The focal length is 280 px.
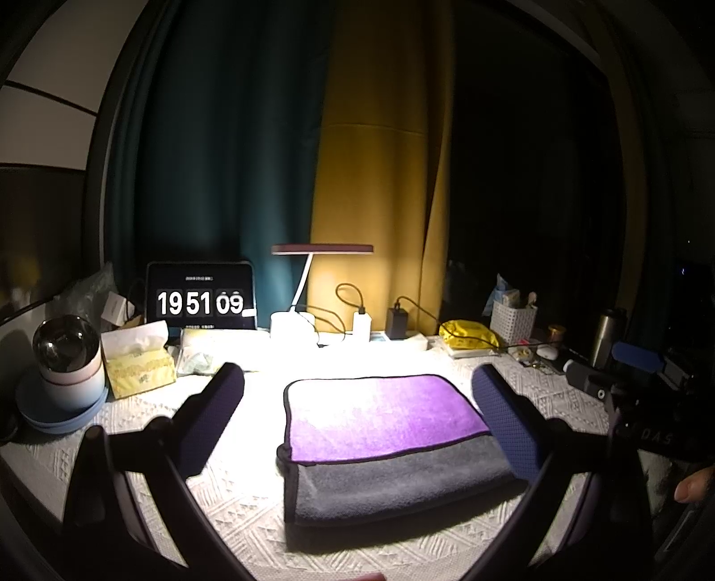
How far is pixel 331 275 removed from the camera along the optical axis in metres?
0.618

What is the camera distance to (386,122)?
1.741ft

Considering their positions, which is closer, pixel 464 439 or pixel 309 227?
pixel 464 439

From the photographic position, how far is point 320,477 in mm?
252

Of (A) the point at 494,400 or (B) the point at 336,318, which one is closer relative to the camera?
(A) the point at 494,400

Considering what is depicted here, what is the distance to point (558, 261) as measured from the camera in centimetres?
66.8

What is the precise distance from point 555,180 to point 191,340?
1.066 m

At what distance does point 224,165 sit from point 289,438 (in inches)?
22.09

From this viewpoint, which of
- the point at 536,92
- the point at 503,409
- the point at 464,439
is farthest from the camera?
the point at 536,92

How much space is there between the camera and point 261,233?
572mm

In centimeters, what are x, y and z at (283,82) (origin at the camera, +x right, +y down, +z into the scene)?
(-16.4, -47.3, 47.6)

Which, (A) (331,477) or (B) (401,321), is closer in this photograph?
(A) (331,477)

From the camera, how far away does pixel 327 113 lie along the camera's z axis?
1.691 ft

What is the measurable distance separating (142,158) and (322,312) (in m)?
0.608

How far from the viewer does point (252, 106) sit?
48.7 centimetres

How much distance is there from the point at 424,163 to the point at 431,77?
25.6 centimetres

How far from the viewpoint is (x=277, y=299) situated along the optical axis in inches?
24.05

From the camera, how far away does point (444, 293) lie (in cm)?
69.8

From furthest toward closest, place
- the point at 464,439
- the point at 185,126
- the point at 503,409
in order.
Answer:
the point at 185,126
the point at 464,439
the point at 503,409

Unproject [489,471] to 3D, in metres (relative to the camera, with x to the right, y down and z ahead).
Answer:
(0.161, 0.217, 0.248)

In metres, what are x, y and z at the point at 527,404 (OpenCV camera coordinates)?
(0.058, 0.039, 0.074)

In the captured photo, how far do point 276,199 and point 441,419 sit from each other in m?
0.531

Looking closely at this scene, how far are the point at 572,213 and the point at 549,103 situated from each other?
0.407 meters
